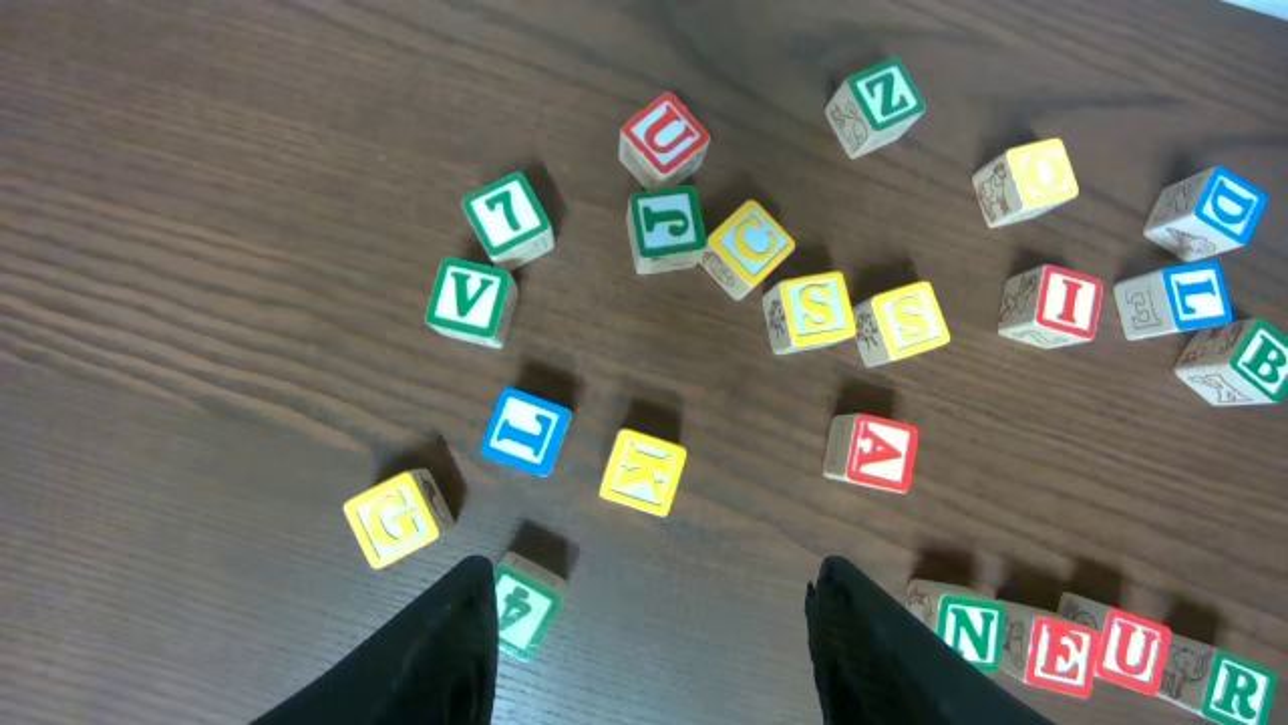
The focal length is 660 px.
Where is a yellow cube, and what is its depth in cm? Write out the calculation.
Location: (647, 462)
Opposite edges: (608, 461), (677, 483)
Size in the image = √((677 - 608)² + (483 - 461)²) = 72 px
True size ≈ 3.0 cm
Distance = focal length × true size / size in the image = 660 × 3.0 / 72 = 27.5 cm
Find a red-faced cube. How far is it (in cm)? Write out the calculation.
Location: (665, 141)
Opposite edges: (635, 114), (689, 174)
Size in the image = √((689 - 635)² + (174 - 114)²) = 81 px
True size ≈ 3.6 cm
Distance = focal length × true size / size in the image = 660 × 3.6 / 81 = 29.3 cm
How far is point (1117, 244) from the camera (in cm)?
33.6
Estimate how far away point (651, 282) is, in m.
0.314
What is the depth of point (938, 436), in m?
0.317
